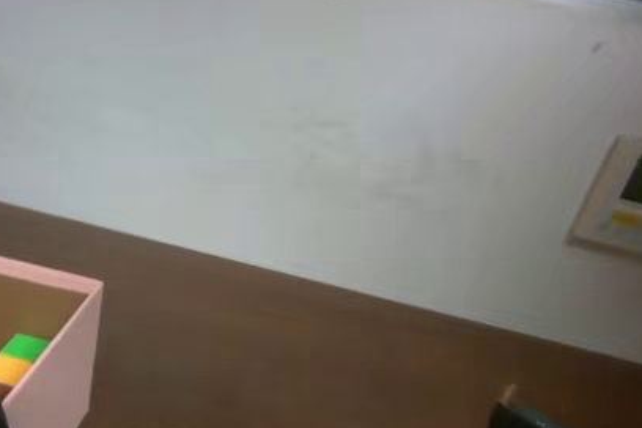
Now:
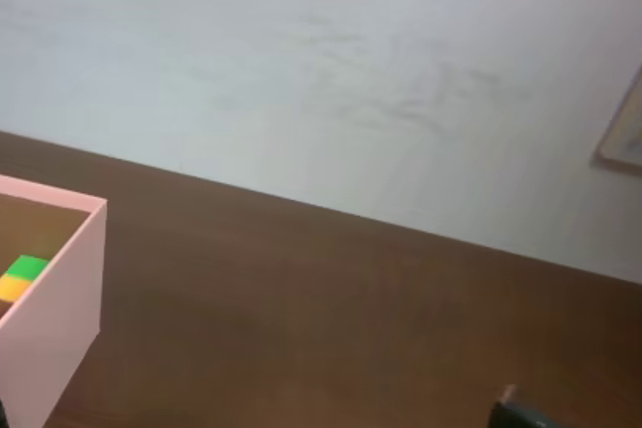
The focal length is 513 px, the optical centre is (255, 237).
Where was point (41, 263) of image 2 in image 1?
[38, 343]
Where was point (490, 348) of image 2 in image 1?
[474, 427]
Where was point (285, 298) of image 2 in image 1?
[273, 374]
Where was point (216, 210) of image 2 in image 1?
[207, 283]
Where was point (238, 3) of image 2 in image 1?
[232, 91]
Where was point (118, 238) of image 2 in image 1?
[111, 312]
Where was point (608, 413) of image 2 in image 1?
out of view
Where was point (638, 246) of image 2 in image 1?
[616, 322]
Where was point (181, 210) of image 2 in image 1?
[173, 283]
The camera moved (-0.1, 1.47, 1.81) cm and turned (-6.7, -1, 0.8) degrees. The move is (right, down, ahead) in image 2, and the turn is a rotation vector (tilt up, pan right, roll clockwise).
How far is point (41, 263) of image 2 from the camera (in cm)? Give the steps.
In image 1: (38, 343)
Lens distortion: small
Corrected for the turn = (38, 343) rotated by (6.7, 1, -0.8) degrees = (53, 284)
Parallax in y = 284 − 263 = 21 px
Pixels from centre = 284 − 237 = 47 px
Depth = (focal length × move down − pixels from centre × move ahead) ÷ parallax = (513 × 1.47 − 47 × 1.81) ÷ 21 = (754.11 − 85.07) ÷ 21 = 669.04 ÷ 21 = 31.9 cm
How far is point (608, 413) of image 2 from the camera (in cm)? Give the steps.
In image 1: out of view, so can't triangulate
Estimated depth ≈ 39.7 cm
